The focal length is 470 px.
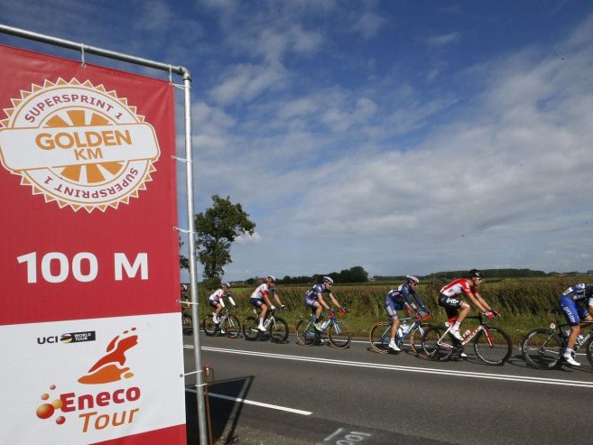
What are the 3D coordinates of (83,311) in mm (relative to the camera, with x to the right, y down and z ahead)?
(-1517, 648, 3631)

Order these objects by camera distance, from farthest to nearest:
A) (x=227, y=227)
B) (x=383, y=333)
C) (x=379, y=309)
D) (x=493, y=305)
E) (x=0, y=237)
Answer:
(x=227, y=227) → (x=379, y=309) → (x=493, y=305) → (x=383, y=333) → (x=0, y=237)

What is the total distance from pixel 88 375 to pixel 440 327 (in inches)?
326

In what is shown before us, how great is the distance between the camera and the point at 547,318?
16.6 m

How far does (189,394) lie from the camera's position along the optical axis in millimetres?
8232

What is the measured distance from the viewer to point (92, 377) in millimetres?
3662

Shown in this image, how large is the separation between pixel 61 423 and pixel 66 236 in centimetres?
133

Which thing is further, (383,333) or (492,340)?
(383,333)

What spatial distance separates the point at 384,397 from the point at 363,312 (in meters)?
17.7

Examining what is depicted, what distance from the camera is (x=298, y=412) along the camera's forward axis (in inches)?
264

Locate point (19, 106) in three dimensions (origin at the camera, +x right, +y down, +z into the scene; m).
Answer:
(-1.90, -0.80, 3.55)

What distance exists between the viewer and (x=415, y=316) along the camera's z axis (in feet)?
36.2

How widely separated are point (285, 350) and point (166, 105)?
1006 cm

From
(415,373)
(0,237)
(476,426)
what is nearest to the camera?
(0,237)

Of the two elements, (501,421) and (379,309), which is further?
(379,309)

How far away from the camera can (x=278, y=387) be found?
836 centimetres

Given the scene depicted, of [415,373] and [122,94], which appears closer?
[122,94]

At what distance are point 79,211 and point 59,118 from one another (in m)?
0.70

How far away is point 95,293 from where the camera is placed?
3676 mm

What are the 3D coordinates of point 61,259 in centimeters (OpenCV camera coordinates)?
(-165, 27, 361)

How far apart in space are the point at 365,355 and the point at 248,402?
4670 millimetres

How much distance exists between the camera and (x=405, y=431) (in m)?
5.52

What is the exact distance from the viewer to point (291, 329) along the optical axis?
1917 centimetres
